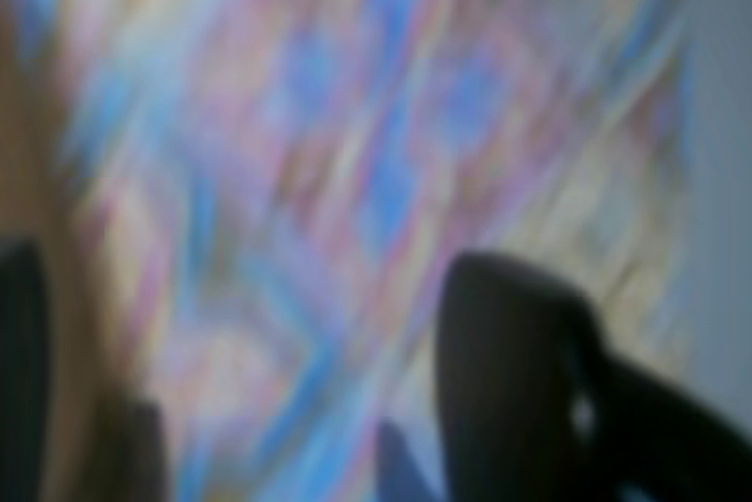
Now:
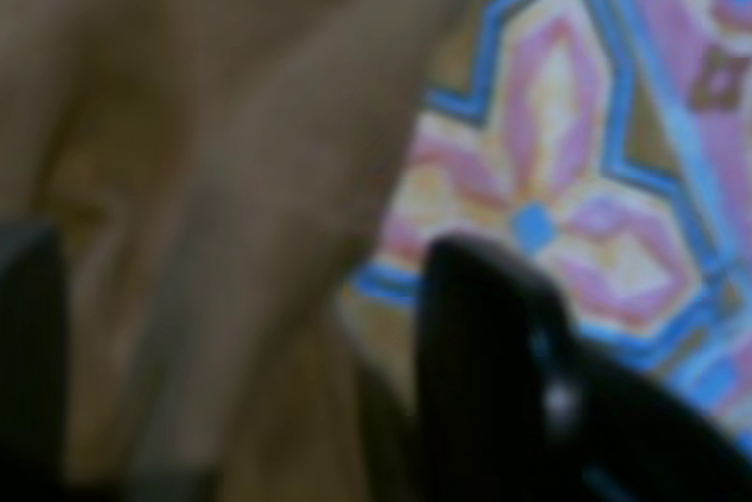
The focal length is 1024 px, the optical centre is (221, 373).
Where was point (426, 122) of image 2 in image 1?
out of view
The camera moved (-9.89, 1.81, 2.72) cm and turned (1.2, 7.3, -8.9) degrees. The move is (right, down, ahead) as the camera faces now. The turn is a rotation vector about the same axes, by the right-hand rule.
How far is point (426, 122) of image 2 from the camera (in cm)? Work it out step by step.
In image 1: out of view, so can't triangulate
Depth by eye ≈ 17.1 cm
